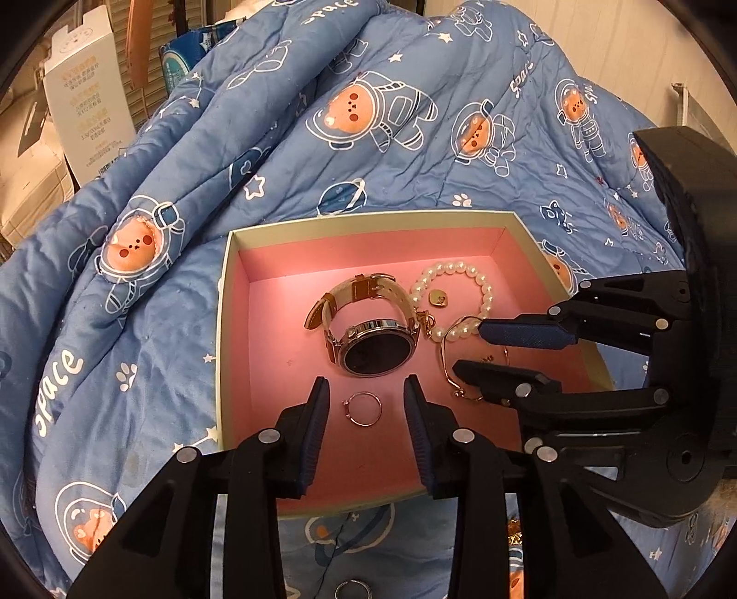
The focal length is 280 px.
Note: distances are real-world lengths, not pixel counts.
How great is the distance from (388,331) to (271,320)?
81 mm

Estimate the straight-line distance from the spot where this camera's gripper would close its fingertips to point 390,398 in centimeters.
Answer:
3.1

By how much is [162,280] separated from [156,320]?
36 millimetres

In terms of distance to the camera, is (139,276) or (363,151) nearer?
(139,276)

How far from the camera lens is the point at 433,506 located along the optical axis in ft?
0.393

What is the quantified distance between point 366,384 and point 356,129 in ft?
0.637

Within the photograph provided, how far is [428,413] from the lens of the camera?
0.092 metres

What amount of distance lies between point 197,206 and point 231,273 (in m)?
0.078

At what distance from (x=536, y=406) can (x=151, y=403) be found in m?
0.198

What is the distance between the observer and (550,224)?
0.862ft

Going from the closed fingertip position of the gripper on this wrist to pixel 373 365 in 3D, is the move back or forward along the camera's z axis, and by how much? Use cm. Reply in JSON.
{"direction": "forward", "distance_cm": 1.9}

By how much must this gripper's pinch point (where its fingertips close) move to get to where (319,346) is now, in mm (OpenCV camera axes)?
(-28, -13, 36)

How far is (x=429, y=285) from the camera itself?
0.198 m

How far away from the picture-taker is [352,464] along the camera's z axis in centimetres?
13.2

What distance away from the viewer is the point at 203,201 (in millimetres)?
170

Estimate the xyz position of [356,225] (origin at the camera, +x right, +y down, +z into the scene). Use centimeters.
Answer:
(-0.7, -5.2, 16.9)

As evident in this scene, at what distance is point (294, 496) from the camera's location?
63 millimetres

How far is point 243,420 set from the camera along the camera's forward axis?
0.399 feet

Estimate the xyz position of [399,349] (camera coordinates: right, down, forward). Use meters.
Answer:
(0.016, 0.021, 0.145)

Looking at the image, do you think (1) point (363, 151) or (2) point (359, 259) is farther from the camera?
(1) point (363, 151)

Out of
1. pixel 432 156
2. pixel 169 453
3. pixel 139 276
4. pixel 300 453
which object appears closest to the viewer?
pixel 300 453

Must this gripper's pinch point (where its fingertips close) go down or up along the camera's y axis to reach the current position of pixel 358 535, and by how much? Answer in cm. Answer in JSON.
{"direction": "down", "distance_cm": 7.9}

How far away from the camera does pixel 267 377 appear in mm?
153

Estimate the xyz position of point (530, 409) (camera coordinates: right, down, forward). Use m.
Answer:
(0.064, 0.039, 0.092)

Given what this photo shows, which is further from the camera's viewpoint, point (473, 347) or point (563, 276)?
point (563, 276)

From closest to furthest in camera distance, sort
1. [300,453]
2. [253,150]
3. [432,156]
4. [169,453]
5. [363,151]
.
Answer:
[300,453] → [169,453] → [253,150] → [363,151] → [432,156]

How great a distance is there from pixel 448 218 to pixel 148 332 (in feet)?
0.723
